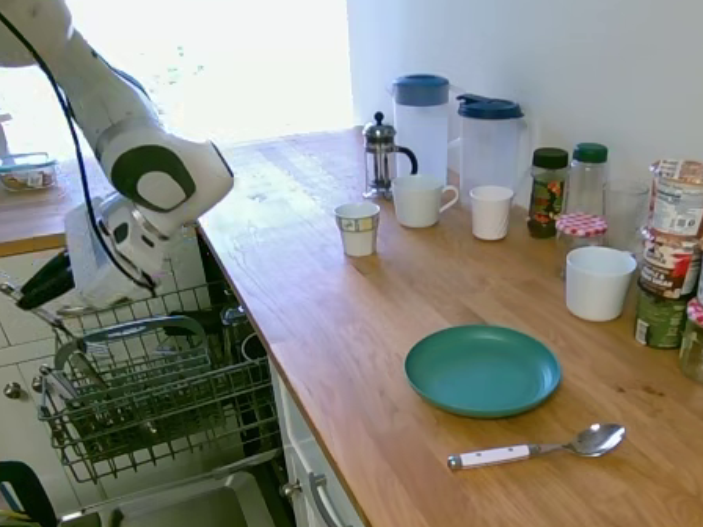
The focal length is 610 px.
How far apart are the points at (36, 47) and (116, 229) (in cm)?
27.8
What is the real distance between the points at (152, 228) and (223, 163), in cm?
13.0
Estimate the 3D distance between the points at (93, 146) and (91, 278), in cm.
16.5
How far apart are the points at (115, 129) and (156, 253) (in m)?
0.170
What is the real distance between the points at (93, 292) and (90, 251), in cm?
7.5
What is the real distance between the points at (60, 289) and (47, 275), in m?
0.030
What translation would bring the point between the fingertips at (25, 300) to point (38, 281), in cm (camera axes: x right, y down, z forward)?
2.1, -2.6, -0.5
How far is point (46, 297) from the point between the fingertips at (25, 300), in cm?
3.5
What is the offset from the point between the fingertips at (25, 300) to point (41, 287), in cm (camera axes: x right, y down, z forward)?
3.5, -1.6, -2.0
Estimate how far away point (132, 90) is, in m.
0.779
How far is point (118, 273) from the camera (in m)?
0.800
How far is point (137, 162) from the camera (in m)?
0.730
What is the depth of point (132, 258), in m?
0.801
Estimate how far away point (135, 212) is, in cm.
81.9
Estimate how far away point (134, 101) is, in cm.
76.6
